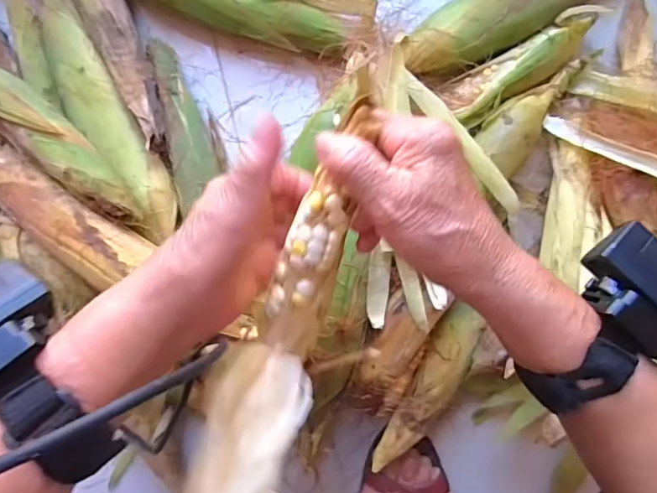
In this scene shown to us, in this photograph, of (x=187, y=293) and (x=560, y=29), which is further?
(x=560, y=29)

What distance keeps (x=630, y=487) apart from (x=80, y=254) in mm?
389

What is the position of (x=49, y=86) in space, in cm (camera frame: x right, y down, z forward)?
(-24.5, -14.1, 45.1)

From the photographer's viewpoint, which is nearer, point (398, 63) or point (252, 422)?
point (252, 422)

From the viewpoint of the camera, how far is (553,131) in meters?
0.436

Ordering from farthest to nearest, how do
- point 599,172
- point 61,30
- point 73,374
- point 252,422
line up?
point 61,30, point 599,172, point 252,422, point 73,374

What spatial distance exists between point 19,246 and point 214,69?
0.233 m

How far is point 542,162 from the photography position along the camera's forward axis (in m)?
0.454

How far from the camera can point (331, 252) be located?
0.274 metres

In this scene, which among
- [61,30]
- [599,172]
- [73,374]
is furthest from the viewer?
[61,30]

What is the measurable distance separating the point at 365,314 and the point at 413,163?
0.696 ft

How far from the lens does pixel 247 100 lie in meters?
0.482

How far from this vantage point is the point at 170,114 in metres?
0.448

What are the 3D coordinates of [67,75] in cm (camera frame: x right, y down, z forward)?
(-22.4, -14.8, 44.0)

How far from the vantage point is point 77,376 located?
0.228 metres

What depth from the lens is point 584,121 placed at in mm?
425

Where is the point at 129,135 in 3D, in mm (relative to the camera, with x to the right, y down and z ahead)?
(-170, -96, 436)

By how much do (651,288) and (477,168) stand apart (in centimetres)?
22.1

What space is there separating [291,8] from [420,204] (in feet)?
0.969

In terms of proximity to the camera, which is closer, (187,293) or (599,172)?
(187,293)

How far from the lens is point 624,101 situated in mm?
396

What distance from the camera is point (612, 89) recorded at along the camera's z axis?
1.331 ft

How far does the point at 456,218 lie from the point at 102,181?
0.973 ft
